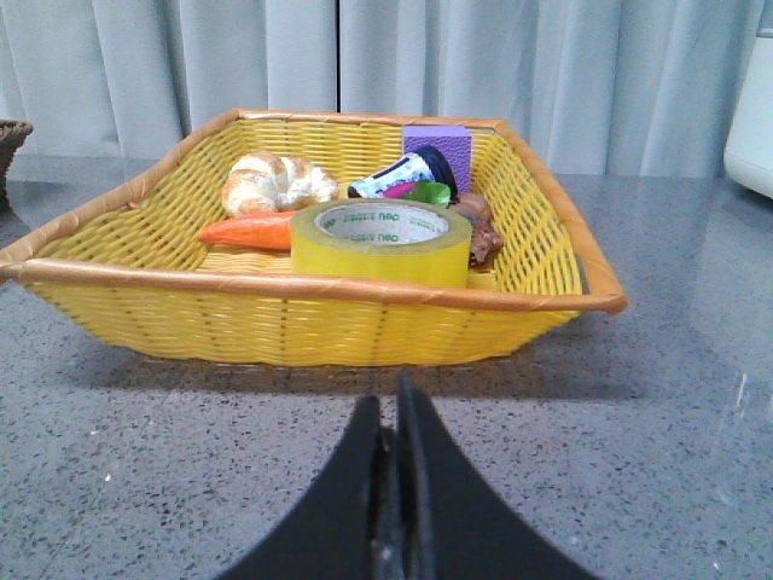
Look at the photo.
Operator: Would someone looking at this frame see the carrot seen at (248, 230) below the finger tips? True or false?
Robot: False
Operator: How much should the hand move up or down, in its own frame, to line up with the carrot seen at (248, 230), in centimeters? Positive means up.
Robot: -5.0
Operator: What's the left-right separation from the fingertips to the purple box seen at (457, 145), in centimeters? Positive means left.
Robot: -5.9
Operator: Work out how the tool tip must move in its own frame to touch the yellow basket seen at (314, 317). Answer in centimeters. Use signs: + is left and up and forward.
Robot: [3.6, -4.5, 15.7]
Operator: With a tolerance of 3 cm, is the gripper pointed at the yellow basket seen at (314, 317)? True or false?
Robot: False
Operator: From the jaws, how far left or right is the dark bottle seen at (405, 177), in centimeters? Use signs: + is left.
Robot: -1.2
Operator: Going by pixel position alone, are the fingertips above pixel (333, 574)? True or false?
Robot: True
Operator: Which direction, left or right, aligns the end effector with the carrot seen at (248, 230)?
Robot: left
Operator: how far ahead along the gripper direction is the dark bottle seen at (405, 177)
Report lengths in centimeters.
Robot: 37.0
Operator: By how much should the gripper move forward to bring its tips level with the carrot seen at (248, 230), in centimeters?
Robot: 31.9
